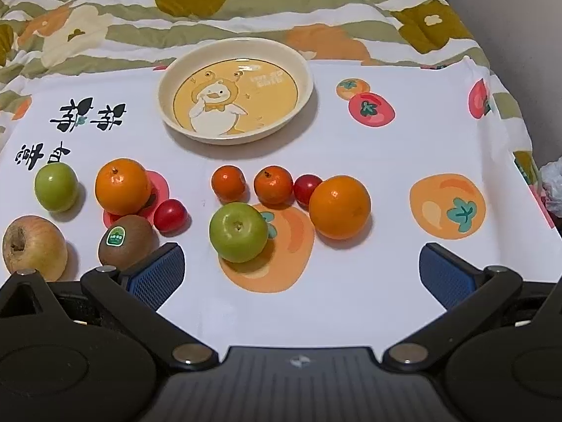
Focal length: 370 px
1. Sweeping the gripper from the image's right edge toward its left edge, which object does it meet first, the brown kiwi or the orange at (341, 199)?
A: the brown kiwi
B: the orange
B
2. Suppose you stand behind the camera facing the same way. Which shoulder, left or right, is the brown kiwi closer to?
A: right
B: left
B
